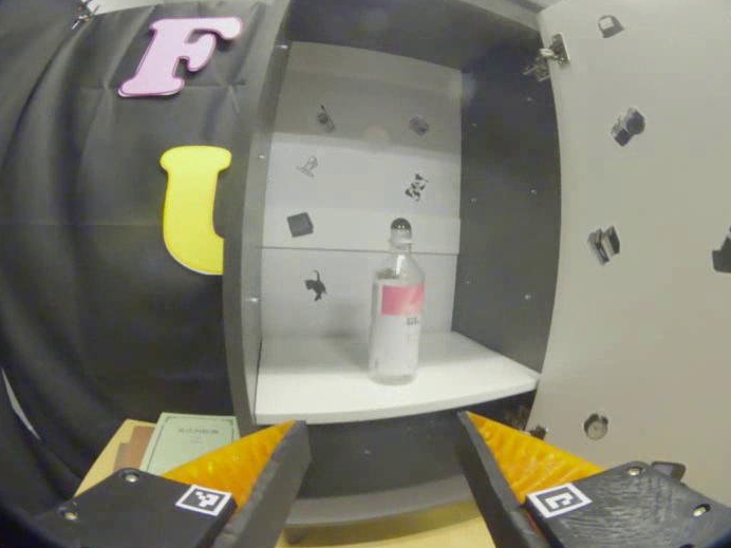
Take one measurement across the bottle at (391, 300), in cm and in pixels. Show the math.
Real size ≈ 5.8 cm
Edge pixels: (372, 299), (422, 303)
Size in the image = √((422 - 372)² + (303 - 299)²) = 50 px
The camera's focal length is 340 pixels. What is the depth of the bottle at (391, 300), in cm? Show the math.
Distance from the camera = focal length × real size / size in the image = 340 × 5.8 / 50 = 39.4 cm
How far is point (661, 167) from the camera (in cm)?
22.7
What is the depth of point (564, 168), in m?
0.366
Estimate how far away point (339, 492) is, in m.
0.364
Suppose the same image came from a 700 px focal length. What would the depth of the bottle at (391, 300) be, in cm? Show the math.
Distance from the camera = focal length × real size / size in the image = 700 × 5.8 / 50 = 81.2 cm
